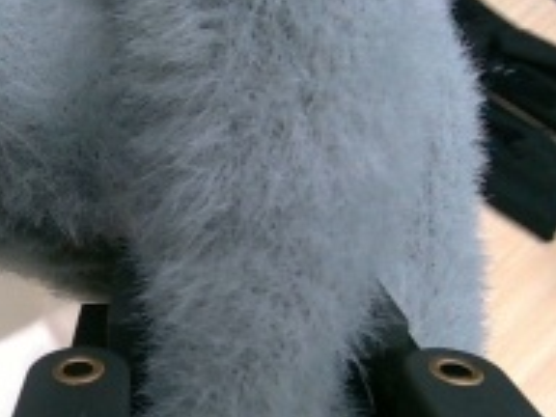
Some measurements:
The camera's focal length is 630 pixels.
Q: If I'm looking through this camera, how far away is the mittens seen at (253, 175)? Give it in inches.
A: 3.1 in
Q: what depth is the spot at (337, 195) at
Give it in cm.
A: 8.3 cm
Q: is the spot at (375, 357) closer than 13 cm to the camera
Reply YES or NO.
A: YES
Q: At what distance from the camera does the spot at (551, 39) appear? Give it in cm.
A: 62.1 cm
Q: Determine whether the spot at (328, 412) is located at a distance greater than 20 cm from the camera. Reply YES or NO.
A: NO
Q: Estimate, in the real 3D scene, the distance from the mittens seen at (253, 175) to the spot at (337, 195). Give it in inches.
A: 0.4 in
